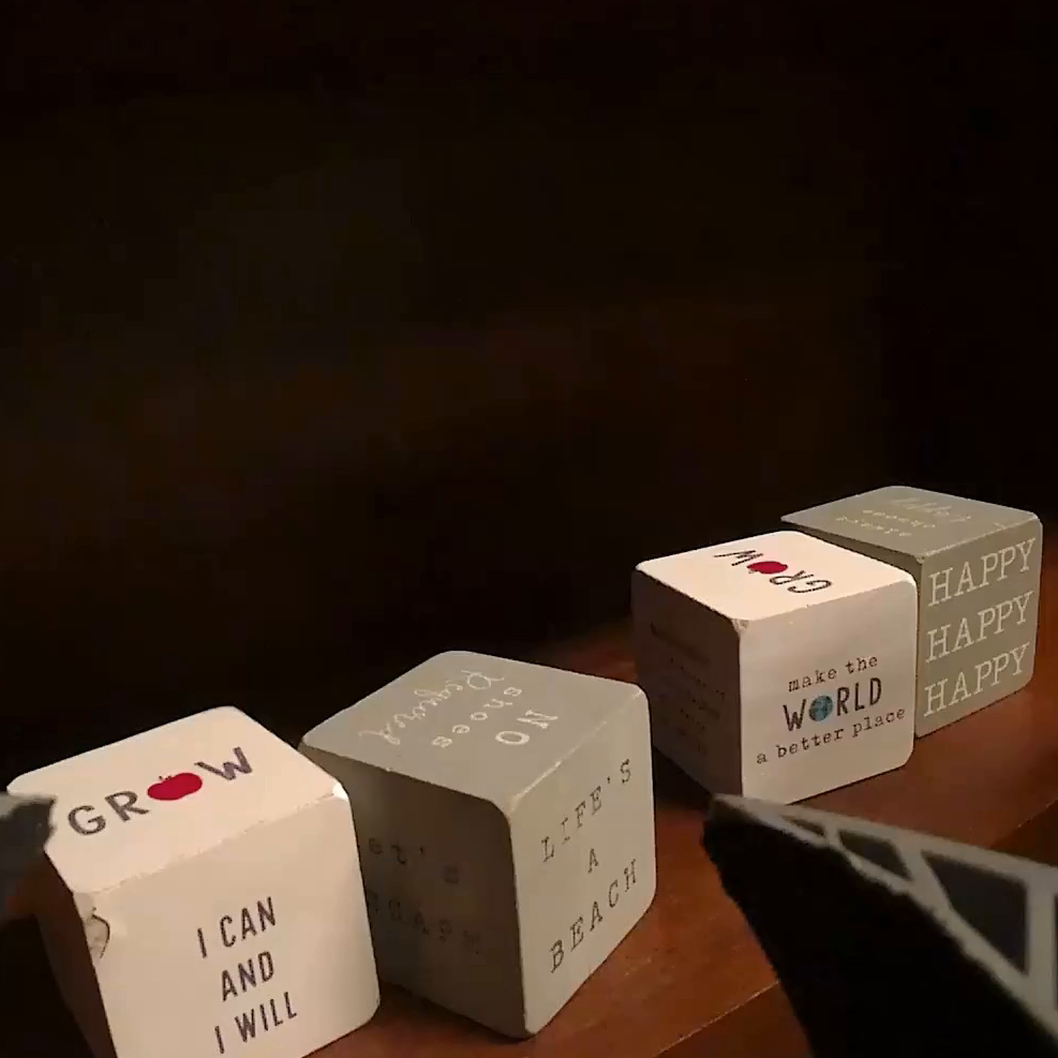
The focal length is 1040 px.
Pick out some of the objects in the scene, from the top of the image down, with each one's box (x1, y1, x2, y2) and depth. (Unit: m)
- gray block: [786, 487, 1041, 736]; 0.382 m
- white block: [632, 530, 918, 801]; 0.348 m
- white block: [302, 652, 655, 1035]; 0.257 m

